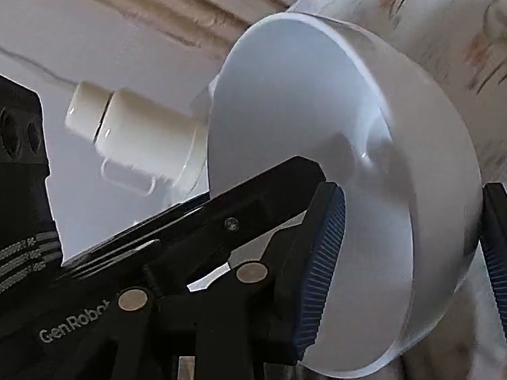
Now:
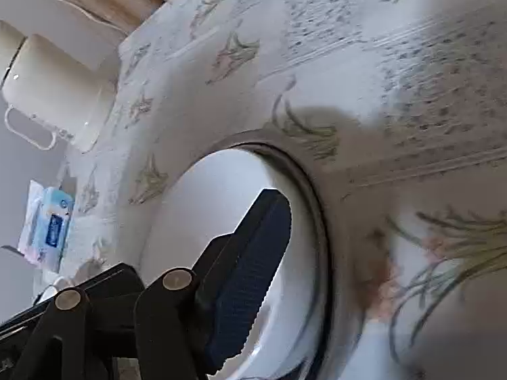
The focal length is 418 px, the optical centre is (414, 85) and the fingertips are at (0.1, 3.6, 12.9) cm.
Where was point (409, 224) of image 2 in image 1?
[489, 346]
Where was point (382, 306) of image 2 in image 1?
out of view
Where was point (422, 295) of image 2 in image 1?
out of view
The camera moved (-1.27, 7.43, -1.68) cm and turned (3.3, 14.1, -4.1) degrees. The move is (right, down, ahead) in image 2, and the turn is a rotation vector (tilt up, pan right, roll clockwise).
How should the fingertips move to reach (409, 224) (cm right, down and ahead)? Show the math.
Same point in image 1: (489, 346)
Lens distortion: too large to triangulate
Estimated depth: about 18.4 cm
Right of the camera: about -0.2 cm
Down from the camera: about 6.4 cm
From the fingertips = (right, down, depth) - fingertips = (-0.2, 6.4, 18.4) - (0.1, 3.6, 12.9) = (-0.3, 2.8, 5.5) cm
Would closing now pinch that exact spot? no
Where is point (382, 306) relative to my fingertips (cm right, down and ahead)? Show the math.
Same point in image 1: out of view, so can't triangulate
Estimated depth: about 16.7 cm
Right of the camera: about -1.4 cm
Down from the camera: about 9.9 cm
From the fingertips = (right, down, depth) - fingertips = (-1.4, 9.9, 16.7) - (0.1, 3.6, 12.9) = (-1.5, 6.3, 3.8) cm
Would closing now pinch that exact spot? no
